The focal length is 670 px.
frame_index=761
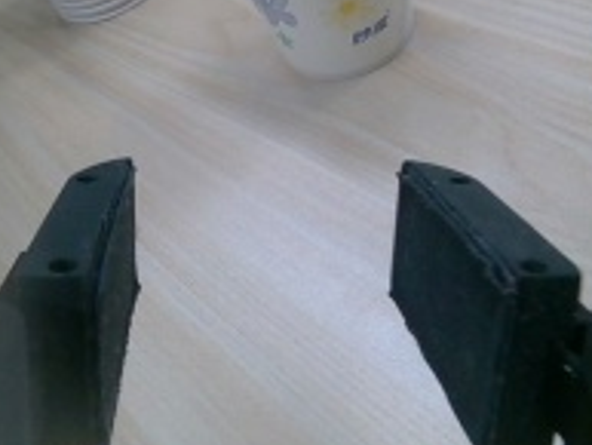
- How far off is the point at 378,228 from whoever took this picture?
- 21 cm or so.
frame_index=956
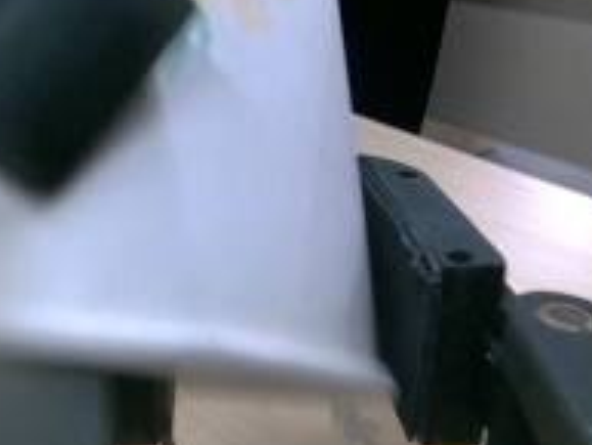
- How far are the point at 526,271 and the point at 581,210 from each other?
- Roughly 11 cm.
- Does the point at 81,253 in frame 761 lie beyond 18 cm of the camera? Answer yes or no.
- no
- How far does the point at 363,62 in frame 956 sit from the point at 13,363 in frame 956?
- My estimate is 150 cm.
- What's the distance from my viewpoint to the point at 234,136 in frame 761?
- About 25 cm.
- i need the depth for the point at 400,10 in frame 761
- That's 24 cm.
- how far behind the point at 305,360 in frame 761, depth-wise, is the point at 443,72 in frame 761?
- Estimated 5 cm.
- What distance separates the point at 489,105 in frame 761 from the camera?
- Its depth is about 23 cm.
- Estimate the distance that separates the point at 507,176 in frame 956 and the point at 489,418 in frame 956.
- Best guess: 51 cm.
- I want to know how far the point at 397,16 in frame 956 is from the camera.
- It's 149 cm away.
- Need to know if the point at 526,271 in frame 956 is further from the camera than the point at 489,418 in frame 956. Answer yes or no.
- yes
